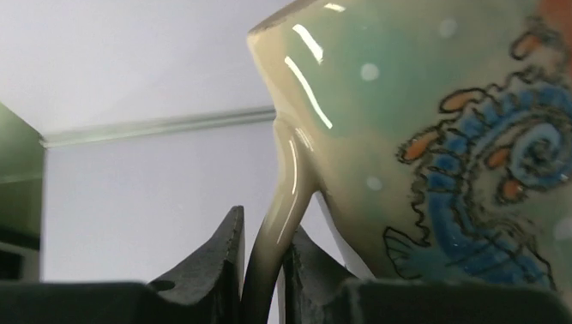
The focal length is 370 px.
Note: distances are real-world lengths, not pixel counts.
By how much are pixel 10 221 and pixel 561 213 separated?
103.78 inches

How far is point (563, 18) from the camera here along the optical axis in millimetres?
86

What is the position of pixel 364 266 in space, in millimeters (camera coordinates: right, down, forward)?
(22, 29, 105)

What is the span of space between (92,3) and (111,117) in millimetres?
365

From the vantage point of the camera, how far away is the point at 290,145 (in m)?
0.10

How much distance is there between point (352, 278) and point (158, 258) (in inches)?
34.67

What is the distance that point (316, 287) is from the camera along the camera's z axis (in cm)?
7.3

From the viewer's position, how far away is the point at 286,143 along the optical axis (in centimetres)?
10.3

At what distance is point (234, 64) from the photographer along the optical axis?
0.80 meters

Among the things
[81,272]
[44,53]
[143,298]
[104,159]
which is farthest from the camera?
[104,159]

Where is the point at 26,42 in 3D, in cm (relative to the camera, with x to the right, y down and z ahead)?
(-48.2, -22.2, 65.9)

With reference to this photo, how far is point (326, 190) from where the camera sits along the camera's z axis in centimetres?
10.2

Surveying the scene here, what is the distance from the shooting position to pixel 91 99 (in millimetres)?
837

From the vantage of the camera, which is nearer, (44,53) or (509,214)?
(509,214)

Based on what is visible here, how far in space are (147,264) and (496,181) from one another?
90.2cm

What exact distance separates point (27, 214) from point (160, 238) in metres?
1.67

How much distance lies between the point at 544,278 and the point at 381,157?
0.172 ft

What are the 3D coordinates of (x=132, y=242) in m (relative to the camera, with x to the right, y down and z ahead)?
(-0.378, 0.197, 0.884)

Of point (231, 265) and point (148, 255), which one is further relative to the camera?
point (148, 255)

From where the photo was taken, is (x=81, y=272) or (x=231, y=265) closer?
(x=231, y=265)

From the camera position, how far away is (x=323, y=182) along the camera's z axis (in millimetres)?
102

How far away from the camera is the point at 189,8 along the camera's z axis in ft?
2.12

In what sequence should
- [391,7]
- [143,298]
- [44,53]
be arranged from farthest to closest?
[44,53]
[391,7]
[143,298]
